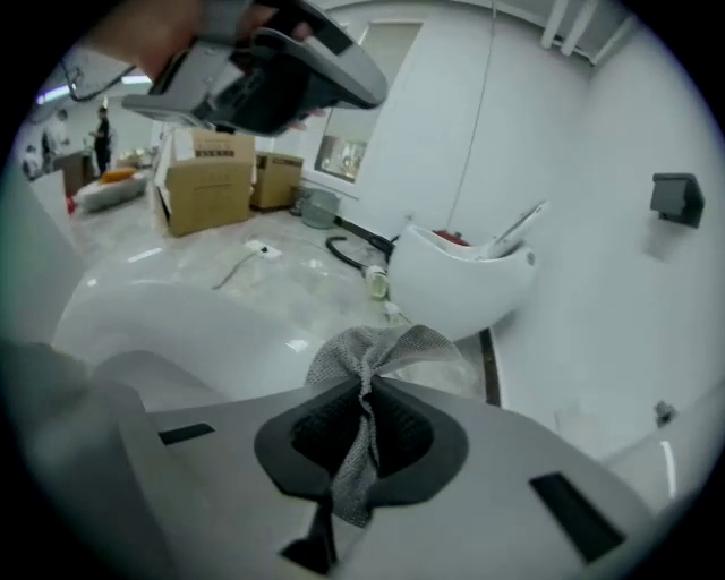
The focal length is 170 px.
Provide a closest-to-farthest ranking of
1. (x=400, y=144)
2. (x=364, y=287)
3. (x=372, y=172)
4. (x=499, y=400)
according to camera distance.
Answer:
(x=499, y=400) → (x=364, y=287) → (x=400, y=144) → (x=372, y=172)

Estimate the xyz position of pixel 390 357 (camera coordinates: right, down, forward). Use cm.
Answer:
(1.7, 4.6, 11.6)

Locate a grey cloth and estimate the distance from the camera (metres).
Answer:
(384, 349), 0.117 metres

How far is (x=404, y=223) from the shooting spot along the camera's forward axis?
1.543m

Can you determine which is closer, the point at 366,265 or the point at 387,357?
the point at 387,357

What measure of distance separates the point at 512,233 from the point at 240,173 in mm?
1605

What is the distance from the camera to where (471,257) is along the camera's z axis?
0.910m

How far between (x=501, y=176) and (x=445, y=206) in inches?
21.06

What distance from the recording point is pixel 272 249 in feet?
3.227

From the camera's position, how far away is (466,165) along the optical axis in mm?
1109

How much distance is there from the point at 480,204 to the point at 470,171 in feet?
0.944

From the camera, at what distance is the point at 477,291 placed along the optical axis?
2.108 feet

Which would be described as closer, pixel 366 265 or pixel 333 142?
pixel 366 265

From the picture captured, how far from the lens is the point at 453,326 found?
77.7 centimetres

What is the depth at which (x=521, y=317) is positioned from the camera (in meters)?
0.777

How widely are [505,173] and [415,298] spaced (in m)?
1.302

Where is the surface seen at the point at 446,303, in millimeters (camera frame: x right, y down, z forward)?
(363, 48, 737)

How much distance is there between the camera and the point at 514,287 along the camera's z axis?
568mm
